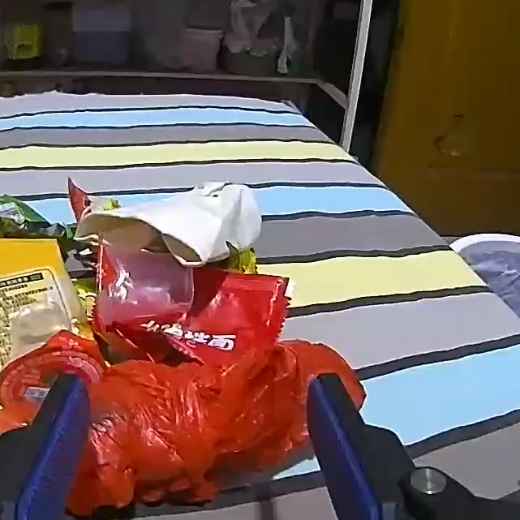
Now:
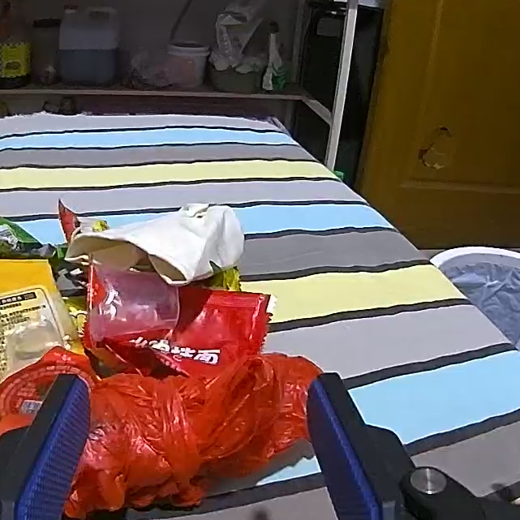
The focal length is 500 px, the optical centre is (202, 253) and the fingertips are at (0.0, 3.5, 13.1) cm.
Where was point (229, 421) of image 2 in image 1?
[246, 412]
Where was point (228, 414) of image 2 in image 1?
[245, 405]
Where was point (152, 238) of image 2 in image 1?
[165, 217]
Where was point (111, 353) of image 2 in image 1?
[121, 337]
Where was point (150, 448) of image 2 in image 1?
[161, 440]
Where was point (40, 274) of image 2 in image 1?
[48, 254]
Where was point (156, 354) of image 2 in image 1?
[168, 339]
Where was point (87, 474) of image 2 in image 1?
[92, 469]
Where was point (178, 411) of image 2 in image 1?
[192, 401]
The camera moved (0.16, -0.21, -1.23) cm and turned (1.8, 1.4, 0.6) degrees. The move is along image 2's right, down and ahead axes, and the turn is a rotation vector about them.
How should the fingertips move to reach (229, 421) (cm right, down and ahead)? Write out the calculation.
Match in image 1: (246, 412)
Lens distortion: small
Without the rotation = (246, 412) rotated by (-1.8, -1.4, -0.6) degrees = (236, 429)
Disparity in y = 429 - 421 = 8 px, too small to triangulate
Depth ≈ 16.3 cm
Right of the camera ≈ 0.9 cm
Down from the camera ≈ 5.7 cm
Offset = (right, down, depth) - fingertips = (0.9, 5.7, 16.3) - (0.0, 3.5, 13.1) = (0.9, 2.2, 3.2) cm
Would the fingertips close on that exact spot? no
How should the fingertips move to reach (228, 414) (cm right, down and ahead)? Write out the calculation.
Match in image 1: (245, 405)
Lens distortion: small
Without the rotation = (245, 405) rotated by (-1.8, -1.4, -0.6) degrees = (235, 422)
Disparity in y = 422 - 414 = 8 px, too small to triangulate
Depth ≈ 16.3 cm
Right of the camera ≈ 0.9 cm
Down from the camera ≈ 5.5 cm
Offset = (right, down, depth) - fingertips = (0.9, 5.5, 16.3) - (0.0, 3.5, 13.1) = (0.9, 2.0, 3.2) cm
Would the fingertips close on that exact spot? no
